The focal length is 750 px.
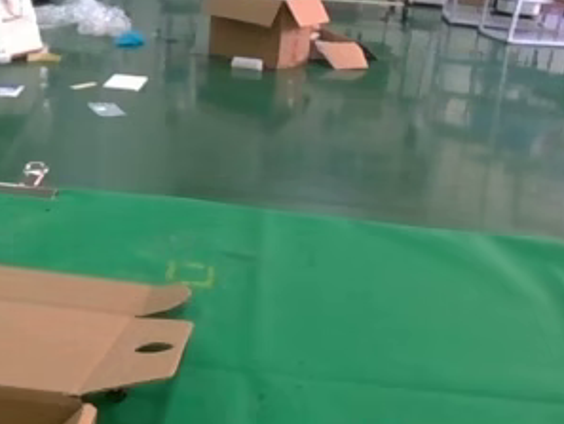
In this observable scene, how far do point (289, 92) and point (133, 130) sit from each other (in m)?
1.052

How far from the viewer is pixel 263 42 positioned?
4109 millimetres

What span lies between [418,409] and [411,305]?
0.441ft

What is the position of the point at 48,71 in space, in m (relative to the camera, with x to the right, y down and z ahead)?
(-1.211, -0.728, 3.779)

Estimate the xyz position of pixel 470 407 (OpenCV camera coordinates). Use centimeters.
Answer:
(12.3, 12.9, 49.9)

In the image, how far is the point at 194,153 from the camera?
10.169ft

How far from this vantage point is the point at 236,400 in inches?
18.80

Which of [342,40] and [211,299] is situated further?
[342,40]

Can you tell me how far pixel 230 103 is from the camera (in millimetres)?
3718

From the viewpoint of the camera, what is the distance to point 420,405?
0.495 m

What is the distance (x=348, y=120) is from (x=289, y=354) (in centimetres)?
326.4

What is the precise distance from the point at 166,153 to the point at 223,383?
8.622 feet

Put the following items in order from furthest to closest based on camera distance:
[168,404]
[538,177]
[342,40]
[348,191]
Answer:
[342,40] → [538,177] → [348,191] → [168,404]

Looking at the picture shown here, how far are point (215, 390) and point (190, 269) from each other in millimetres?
160

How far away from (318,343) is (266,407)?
0.085 m

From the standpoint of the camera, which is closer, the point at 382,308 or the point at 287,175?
the point at 382,308

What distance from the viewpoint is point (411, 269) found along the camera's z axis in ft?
2.195

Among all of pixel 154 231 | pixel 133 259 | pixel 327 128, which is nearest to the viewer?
pixel 133 259

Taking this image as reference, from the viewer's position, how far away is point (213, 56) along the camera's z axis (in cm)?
438.9

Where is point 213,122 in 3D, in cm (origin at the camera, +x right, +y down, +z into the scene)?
(-32.0, -41.3, 344.3)

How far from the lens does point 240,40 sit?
13.663 feet

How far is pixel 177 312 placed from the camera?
1.843 ft

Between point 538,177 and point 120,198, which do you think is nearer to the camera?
point 120,198
